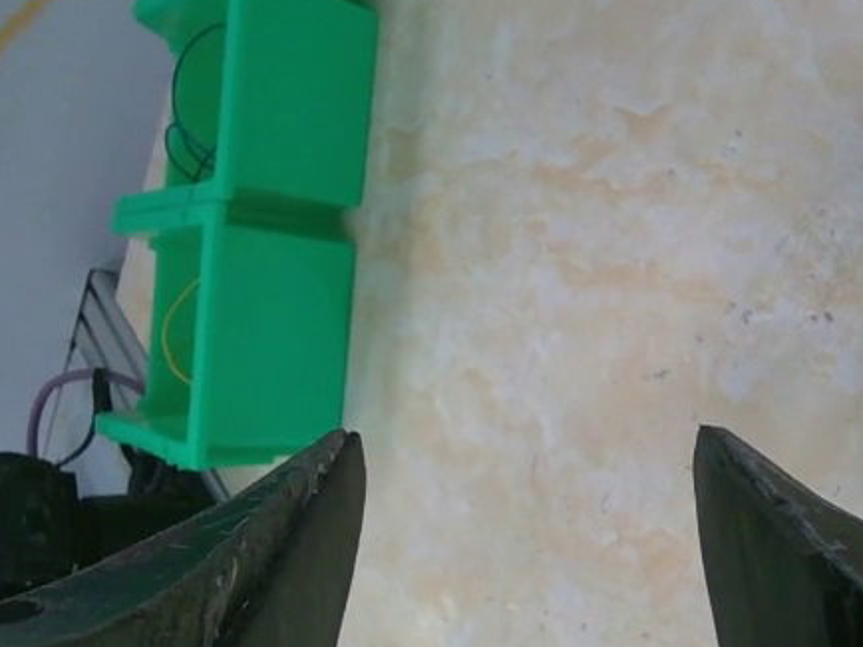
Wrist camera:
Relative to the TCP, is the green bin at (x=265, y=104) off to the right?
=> No
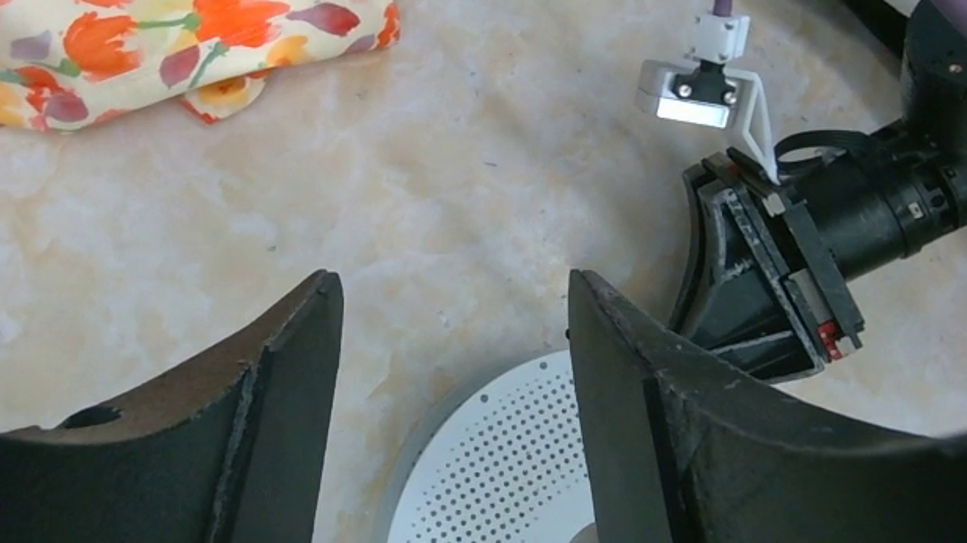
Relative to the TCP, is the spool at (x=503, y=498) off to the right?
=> Yes
